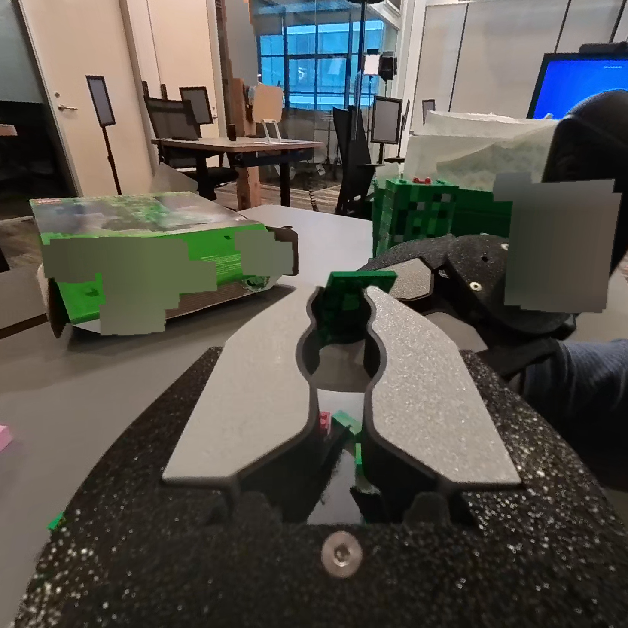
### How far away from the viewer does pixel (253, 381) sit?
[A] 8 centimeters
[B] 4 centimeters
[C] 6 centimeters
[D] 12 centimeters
[A]

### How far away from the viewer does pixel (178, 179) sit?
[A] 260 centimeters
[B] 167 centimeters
[A]

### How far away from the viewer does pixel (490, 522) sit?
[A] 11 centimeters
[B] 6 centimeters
[B]

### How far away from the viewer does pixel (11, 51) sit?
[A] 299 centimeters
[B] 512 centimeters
[A]

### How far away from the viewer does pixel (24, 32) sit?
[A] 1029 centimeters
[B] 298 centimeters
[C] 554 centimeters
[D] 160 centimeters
[B]

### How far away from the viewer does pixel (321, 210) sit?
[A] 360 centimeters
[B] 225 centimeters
[A]

